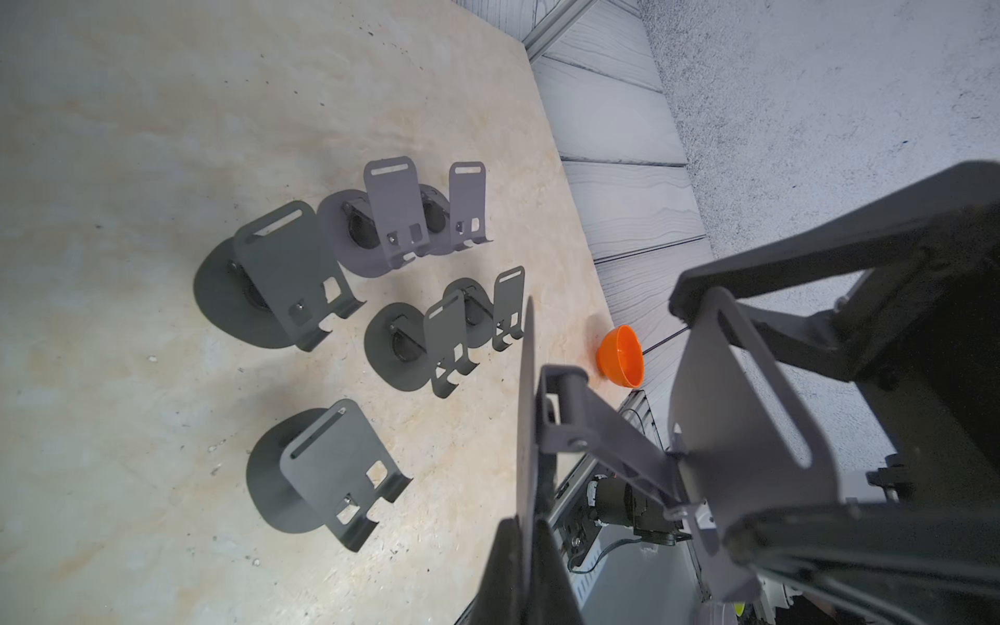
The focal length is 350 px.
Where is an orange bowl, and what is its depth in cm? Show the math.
Position in the image: (620, 354)
Edges: (620, 326), (620, 385)
Size in pixels = 385 - 326 = 59 px
Real size ≈ 10.2 cm
Depth = focal length × real size / size in pixels = 350 × 10.2 / 59 = 60.5 cm
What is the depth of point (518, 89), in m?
0.624
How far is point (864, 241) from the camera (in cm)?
8.6
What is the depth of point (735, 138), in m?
0.595
